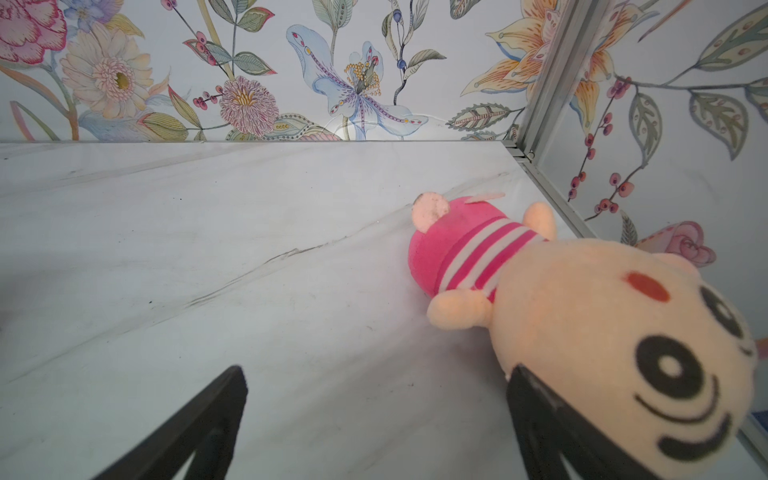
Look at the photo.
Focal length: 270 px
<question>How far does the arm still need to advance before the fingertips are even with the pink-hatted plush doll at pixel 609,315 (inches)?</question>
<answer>1.0 in</answer>
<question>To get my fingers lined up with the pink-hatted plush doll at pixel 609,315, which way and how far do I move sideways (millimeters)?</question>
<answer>right 104 mm</answer>
